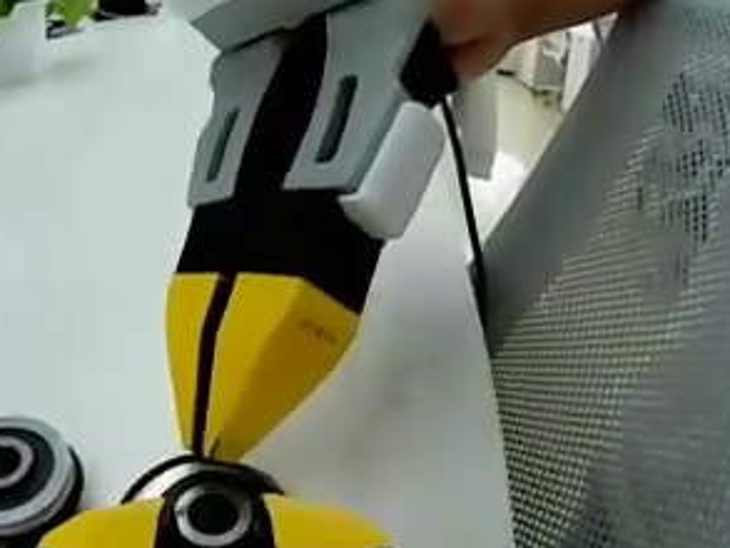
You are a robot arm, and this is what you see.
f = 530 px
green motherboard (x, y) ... Not in the image.
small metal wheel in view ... Yes.
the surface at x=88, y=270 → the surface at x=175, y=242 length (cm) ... 5
